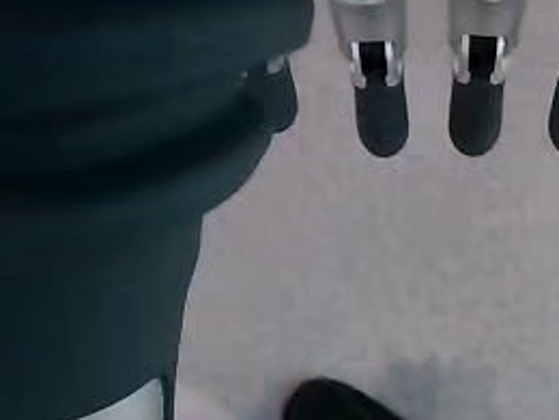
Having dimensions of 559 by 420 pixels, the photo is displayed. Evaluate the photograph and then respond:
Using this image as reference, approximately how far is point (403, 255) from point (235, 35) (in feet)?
1.691

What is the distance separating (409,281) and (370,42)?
16.68 inches

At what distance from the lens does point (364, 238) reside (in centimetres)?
58.4

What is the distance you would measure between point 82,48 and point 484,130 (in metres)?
0.151

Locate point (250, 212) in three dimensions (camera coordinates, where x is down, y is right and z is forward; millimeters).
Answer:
(3, -23, 609)

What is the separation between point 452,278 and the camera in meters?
0.558

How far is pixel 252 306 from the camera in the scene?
1.917 ft

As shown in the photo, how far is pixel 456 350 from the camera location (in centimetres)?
54.0

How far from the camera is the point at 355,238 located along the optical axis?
23.04 inches

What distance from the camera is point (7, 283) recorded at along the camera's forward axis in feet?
0.252

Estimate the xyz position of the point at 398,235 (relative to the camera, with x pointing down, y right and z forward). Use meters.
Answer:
(0.021, 0.103, 0.578)

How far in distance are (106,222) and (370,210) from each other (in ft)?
1.720

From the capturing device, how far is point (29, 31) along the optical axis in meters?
0.062

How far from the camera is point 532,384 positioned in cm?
51.9

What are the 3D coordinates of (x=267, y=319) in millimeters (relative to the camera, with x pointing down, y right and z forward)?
(93, -9, 579)

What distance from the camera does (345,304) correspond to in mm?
570
